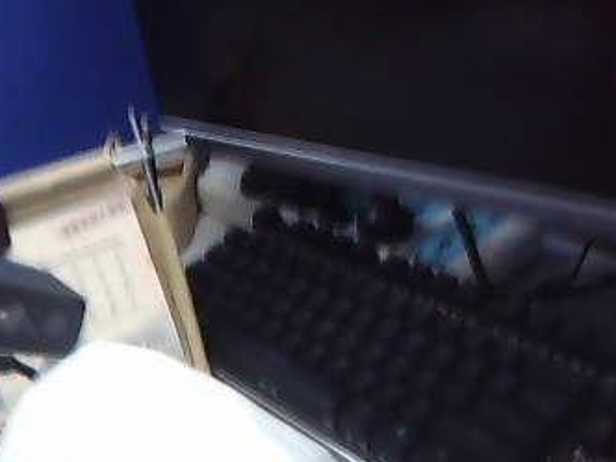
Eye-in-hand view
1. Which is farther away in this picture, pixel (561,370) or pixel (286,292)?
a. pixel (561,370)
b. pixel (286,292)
b
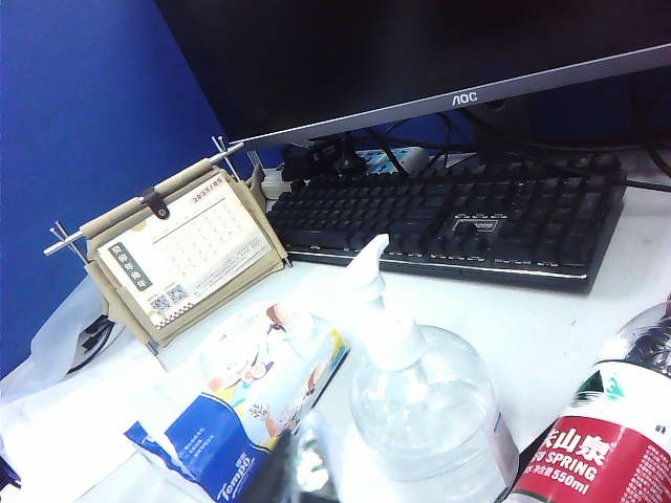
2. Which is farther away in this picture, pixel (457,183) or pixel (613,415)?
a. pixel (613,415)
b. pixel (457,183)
b
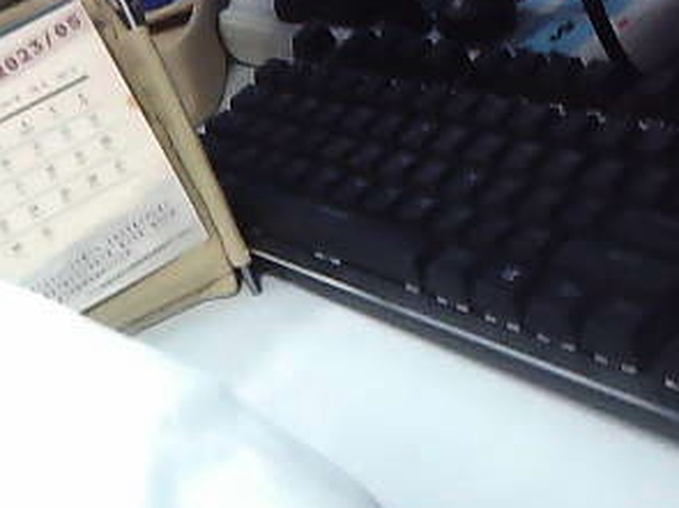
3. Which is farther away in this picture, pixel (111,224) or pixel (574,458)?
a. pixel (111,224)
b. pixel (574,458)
a
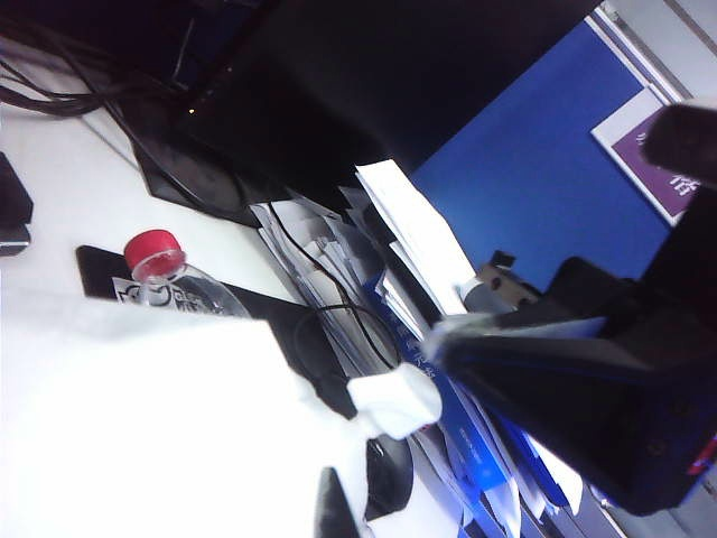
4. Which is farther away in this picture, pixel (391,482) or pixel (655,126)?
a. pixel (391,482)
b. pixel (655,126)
a
